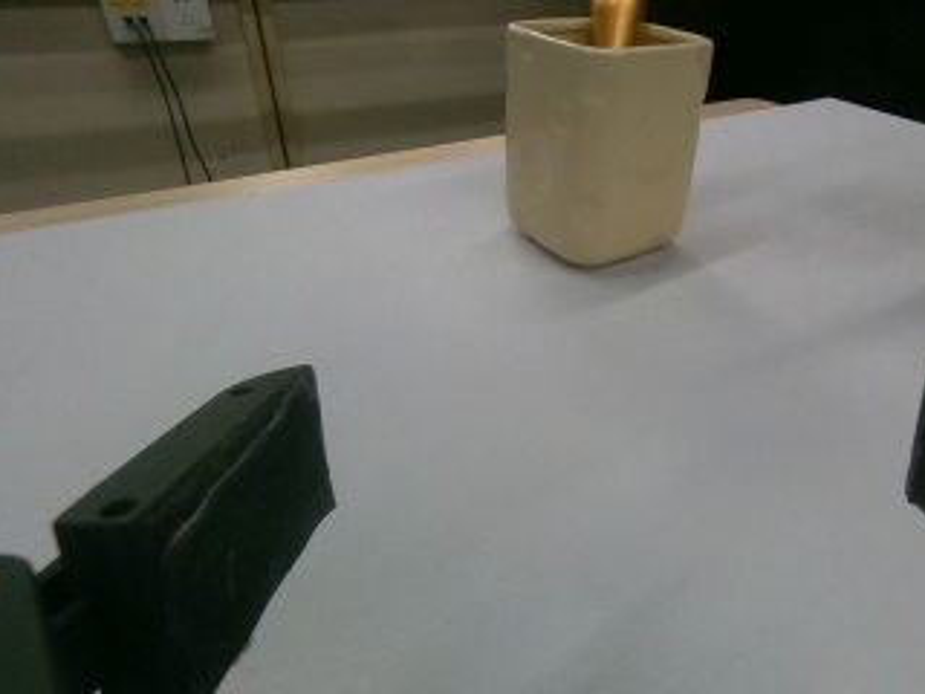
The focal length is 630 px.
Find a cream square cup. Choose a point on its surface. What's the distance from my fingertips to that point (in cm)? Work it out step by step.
Where the fingertips would meet: at (609, 389), depth ≈ 11.4 cm
Cream square cup: at (602, 102), depth ≈ 27.8 cm
Forward = object depth − fingertip depth = 27.8 − 11.4 = 16.4 cm
Right of the fingertips ≈ 1.1 cm
Down from the fingertips ≈ -11.6 cm
Total distance = √(forward² + right² + down²) = √(16.4² + 1.1² + (-11.6)²) = 20.1 cm
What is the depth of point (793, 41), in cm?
124.4
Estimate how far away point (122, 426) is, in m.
0.221
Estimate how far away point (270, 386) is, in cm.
8.3
